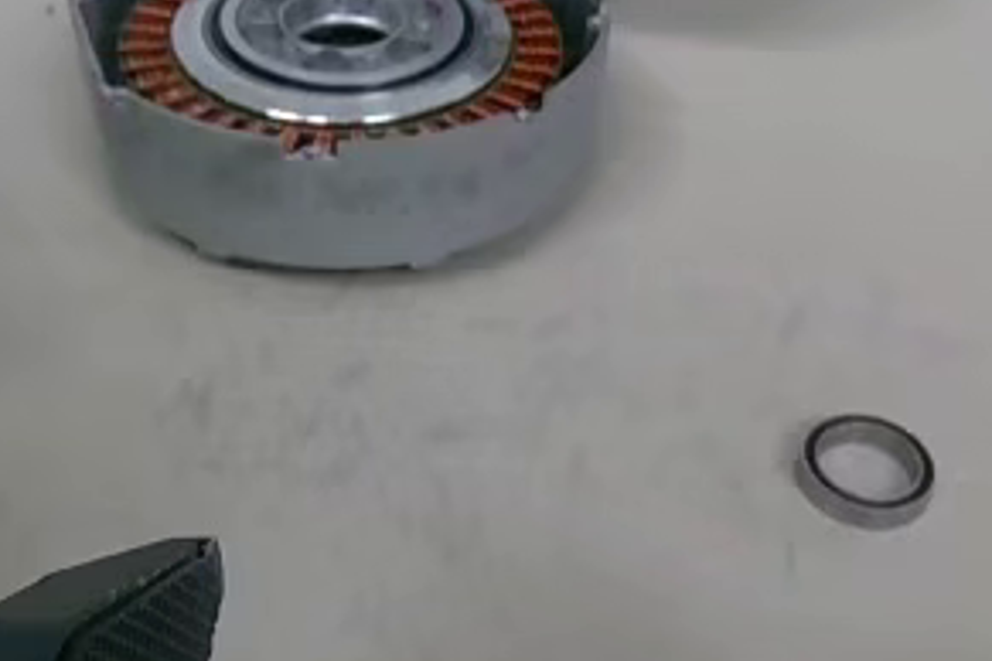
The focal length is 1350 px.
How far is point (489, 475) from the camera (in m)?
0.194
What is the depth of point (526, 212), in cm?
22.4
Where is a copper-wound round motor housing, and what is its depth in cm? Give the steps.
Pixel: (339, 90)
Opposite edges: (90, 73), (601, 73)
Span in pixels = 601 - 90 = 511 px
True span ≈ 8.7 cm
Distance = focal length · true span / span in pixels = 1350 · 8.7 / 511 = 23.0 cm
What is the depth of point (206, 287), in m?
0.219
